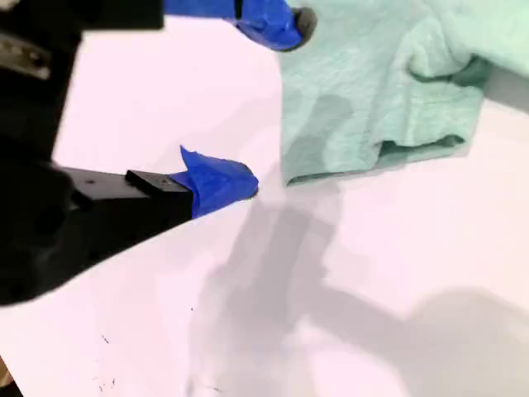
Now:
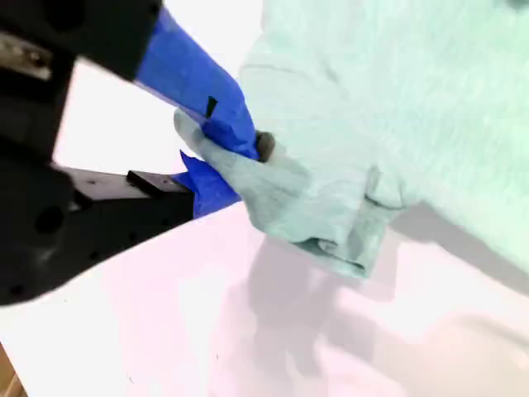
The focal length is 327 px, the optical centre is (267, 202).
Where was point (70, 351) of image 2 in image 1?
[53, 325]
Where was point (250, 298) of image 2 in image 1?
[234, 258]
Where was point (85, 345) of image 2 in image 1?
[68, 317]
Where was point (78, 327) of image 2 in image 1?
[62, 299]
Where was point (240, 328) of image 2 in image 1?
[224, 290]
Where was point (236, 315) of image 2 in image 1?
[220, 277]
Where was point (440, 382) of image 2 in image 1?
[434, 333]
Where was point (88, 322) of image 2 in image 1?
[71, 293]
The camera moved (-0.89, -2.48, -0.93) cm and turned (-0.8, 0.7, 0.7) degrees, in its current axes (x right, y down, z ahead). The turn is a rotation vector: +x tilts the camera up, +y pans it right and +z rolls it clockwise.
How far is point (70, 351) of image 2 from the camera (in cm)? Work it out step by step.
Match in image 1: (53, 325)
Lens distortion: small
Without the rotation = (53, 325) rotated by (0.8, -0.7, -0.7) degrees = (50, 323)
Disparity in y = 323 - 351 = -28 px
Pixels from centre = 323 - 202 = 121 px
Depth = (focal length * move down - pixels from centre * move ahead) / disparity = (327 * (-2.48) - 121 * (-0.93)) / (-28) = (-810.96 - (-112.53)) / (-28) = -698.43 / (-28) = 24.9 cm
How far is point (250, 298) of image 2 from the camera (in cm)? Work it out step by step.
Match in image 1: (234, 258)
Lens distortion: small
Without the rotation = (234, 258) rotated by (0.8, -0.7, -0.7) degrees = (231, 254)
Disparity in y = 254 - 298 = -44 px
Pixels from centre = 254 - 202 = 52 px
Depth = (focal length * move down - pixels from centre * move ahead) / disparity = (327 * (-2.48) - 52 * (-0.93)) / (-44) = (-810.96 - (-48.36)) / (-44) = -762.6 / (-44) = 17.3 cm
